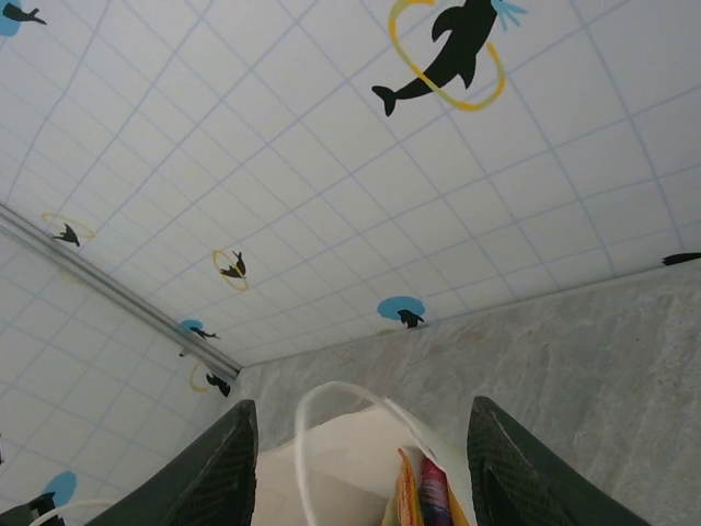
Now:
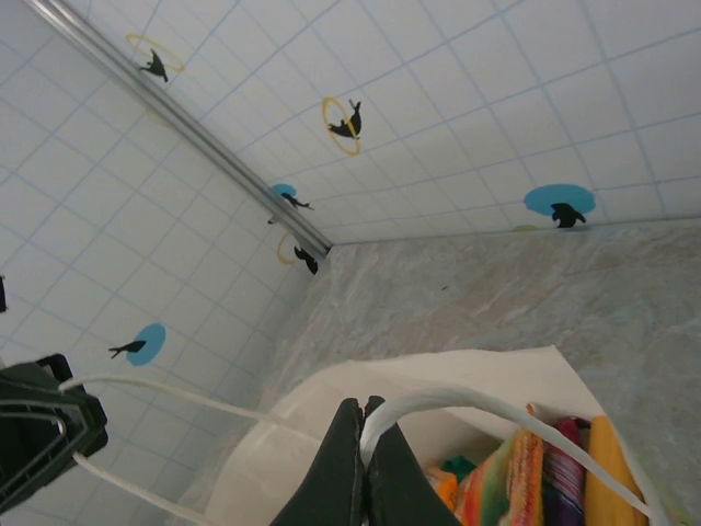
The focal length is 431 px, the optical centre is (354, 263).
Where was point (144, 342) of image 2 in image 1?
[53, 493]
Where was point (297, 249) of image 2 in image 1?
[209, 376]
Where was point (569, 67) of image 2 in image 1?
[371, 223]
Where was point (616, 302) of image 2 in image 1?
[441, 380]
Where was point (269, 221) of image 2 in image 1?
[181, 354]
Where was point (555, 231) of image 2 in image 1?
[405, 331]
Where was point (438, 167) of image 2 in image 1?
[310, 293]
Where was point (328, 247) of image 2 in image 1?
[237, 370]
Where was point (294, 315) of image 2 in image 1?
hidden
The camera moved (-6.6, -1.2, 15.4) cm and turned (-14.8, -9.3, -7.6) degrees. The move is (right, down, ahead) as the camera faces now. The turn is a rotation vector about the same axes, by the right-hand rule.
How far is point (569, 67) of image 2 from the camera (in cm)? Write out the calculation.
Same point in image 1: (371, 223)
Lens distortion: small
Without the rotation = (371, 223) rotated by (14.8, 9.3, 7.6) degrees = (459, 111)
Parallax in x = 459 - 569 = -110 px
Pixels from centre = 459 - 354 = 105 px
Depth = (focal length × move right - pixels from centre × move ahead) / parallax = (431 × (-6.6) - 105 × 15.4) / (-110) = (-2844.6 - 1617) / (-110) = -4461.6 / (-110) = 40.6 cm
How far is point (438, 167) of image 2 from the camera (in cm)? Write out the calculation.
Same point in image 1: (310, 293)
Lens distortion: small
Without the rotation = (310, 293) rotated by (14.8, 9.3, 7.6) degrees = (384, 179)
Parallax in x = 384 - 438 = -54 px
Pixels from centre = 384 - 354 = 30 px
Depth = (focal length × move right - pixels from centre × move ahead) / parallax = (431 × (-6.6) - 30 × 15.4) / (-54) = (-2844.6 - 462) / (-54) = -3306.6 / (-54) = 61.2 cm
